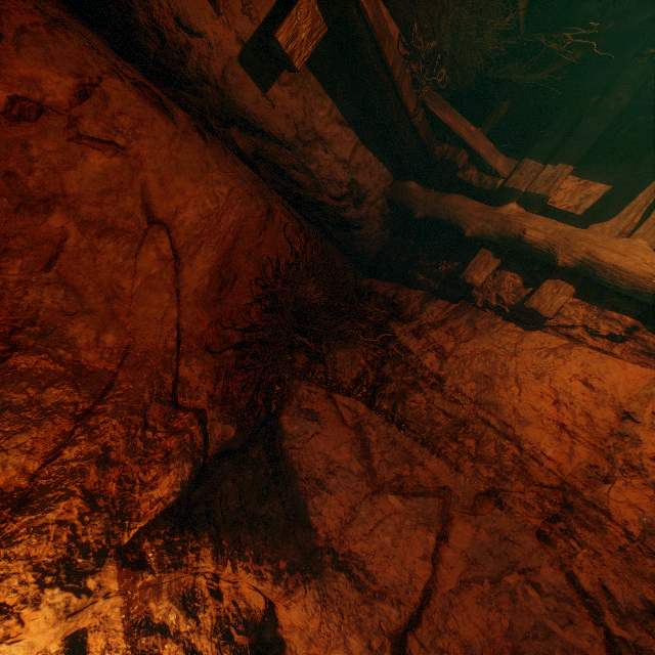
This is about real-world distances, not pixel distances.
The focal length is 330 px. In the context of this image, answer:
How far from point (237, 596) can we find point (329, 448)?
1.72m

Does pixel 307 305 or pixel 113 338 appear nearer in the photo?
pixel 113 338

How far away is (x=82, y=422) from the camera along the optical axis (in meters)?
2.48

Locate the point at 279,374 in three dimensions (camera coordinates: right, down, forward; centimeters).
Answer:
(-54, 53, 374)

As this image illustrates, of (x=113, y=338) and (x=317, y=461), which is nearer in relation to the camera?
(x=113, y=338)

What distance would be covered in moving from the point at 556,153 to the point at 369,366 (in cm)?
306

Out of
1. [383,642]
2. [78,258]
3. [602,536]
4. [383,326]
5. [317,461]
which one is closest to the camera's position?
[78,258]

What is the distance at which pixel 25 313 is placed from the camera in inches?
86.0

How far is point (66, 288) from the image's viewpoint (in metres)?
2.29

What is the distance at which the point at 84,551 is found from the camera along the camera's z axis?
8.62 ft

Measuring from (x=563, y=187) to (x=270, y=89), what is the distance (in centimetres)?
301

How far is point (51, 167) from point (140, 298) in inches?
38.8

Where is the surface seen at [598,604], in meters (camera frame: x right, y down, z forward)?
(2.02, 2.06, 2.44)

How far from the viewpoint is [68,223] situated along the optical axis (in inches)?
88.2

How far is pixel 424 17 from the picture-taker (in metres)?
3.37

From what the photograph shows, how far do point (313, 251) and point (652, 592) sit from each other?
152 inches

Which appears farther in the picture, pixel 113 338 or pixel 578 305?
pixel 578 305

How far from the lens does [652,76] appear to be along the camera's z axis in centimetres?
334

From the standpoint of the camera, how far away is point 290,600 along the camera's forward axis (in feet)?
10.5

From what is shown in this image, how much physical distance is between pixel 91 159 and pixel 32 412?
1789 millimetres

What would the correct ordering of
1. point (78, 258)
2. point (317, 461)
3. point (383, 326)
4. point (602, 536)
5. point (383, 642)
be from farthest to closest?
point (383, 326), point (317, 461), point (383, 642), point (602, 536), point (78, 258)

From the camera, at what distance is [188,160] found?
108 inches

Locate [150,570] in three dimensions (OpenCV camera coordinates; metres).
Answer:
(-1.57, 2.17, 2.92)
